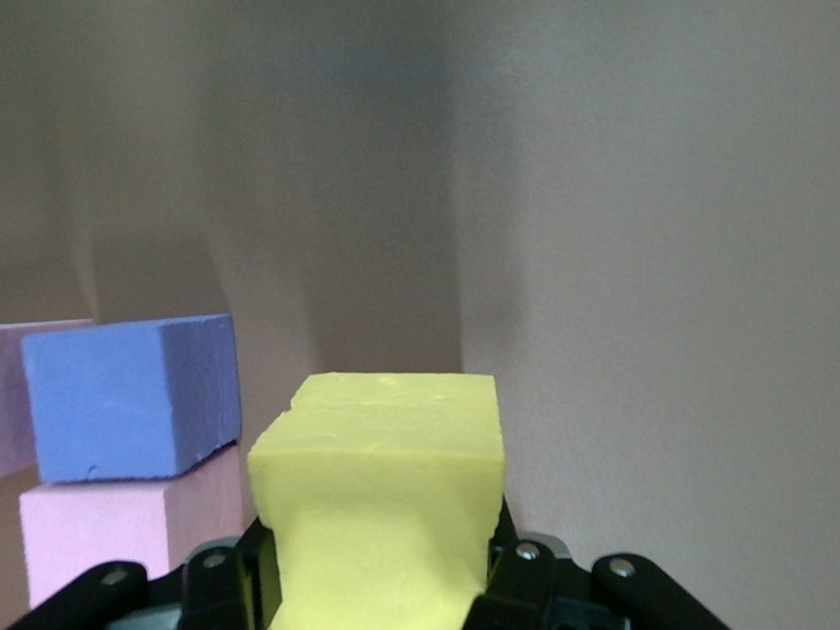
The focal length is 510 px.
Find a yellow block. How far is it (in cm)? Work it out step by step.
Location: (377, 478)
Endpoints: (255, 501), (500, 501)
Size in the image = 500 - 255 = 245 px
Actual size ≈ 5.9 cm
Distance from the camera = focal length · actual size / size in the image = 510 · 5.9 / 245 = 12.3 cm
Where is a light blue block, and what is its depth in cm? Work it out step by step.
Location: (135, 399)
Endpoints: (126, 324), (141, 478)
Size in the image = √((141 - 126)² + (478 - 324)²) = 155 px
Actual size ≈ 6.0 cm
Distance from the camera = focal length · actual size / size in the image = 510 · 6.0 / 155 = 19.7 cm
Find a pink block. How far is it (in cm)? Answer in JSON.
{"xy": [80, 525], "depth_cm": 19.6}
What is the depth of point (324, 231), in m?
0.244
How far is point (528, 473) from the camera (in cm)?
23.9
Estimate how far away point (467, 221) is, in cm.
23.7
